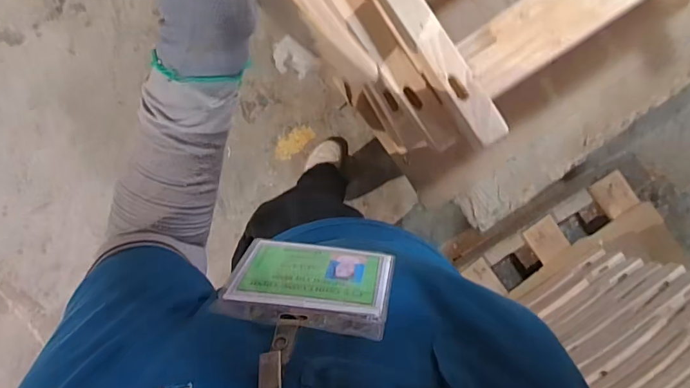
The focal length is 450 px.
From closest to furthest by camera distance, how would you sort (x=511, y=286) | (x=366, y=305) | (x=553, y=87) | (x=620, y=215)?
(x=366, y=305) < (x=553, y=87) < (x=620, y=215) < (x=511, y=286)

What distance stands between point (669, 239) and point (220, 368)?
141.2 centimetres

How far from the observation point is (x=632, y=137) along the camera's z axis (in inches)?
54.90

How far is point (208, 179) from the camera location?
34.8 cm

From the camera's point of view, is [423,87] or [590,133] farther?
[590,133]

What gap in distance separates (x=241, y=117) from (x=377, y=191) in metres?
0.474

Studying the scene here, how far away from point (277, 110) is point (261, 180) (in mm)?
220

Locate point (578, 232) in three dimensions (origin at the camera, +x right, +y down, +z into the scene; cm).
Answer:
(72.1, 12.0, 142.9)

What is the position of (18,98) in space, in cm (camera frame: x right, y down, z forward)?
(-100.0, -29.4, 135.5)

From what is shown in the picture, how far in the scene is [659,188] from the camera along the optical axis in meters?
1.412

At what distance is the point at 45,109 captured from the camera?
139.2 cm

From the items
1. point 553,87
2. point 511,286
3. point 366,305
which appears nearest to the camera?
point 366,305

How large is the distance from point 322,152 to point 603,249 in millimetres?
839

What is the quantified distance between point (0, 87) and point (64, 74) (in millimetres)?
189

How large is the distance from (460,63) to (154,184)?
0.997 feet

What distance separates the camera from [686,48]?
2.217ft

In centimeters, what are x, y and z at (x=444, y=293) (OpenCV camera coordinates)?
(6.9, 7.0, 31.6)

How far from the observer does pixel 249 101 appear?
1.361 m

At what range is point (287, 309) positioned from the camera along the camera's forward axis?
0.253 metres

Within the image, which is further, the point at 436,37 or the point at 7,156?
the point at 7,156

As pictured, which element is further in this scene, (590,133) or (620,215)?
(620,215)

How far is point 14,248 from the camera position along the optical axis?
1.398m

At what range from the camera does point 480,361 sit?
284 mm
